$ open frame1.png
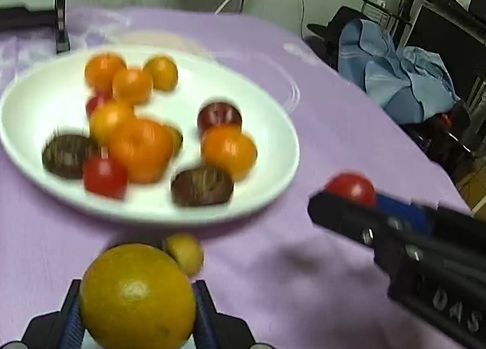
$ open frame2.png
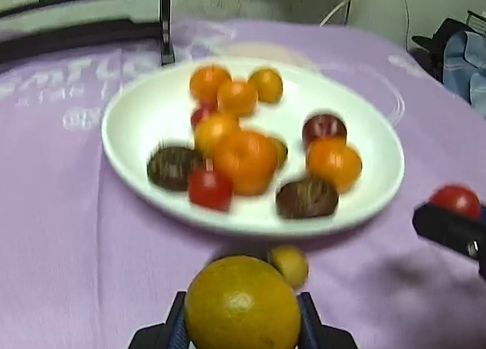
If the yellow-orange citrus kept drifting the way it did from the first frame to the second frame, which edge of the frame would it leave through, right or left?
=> Right
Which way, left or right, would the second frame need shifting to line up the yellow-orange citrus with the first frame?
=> Left
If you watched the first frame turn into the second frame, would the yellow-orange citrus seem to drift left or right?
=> Right
